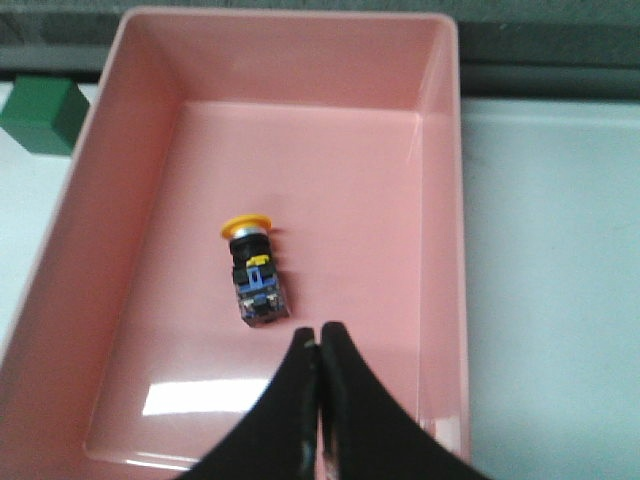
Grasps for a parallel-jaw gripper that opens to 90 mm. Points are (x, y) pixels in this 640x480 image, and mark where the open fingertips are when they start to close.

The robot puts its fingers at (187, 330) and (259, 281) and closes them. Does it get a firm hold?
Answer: No

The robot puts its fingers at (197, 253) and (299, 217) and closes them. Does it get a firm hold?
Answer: Yes

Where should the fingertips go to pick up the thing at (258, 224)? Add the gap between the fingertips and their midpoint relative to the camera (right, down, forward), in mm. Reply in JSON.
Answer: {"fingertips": [[222, 282], [292, 267]], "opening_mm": 52, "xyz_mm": [-49, 34, 361]}

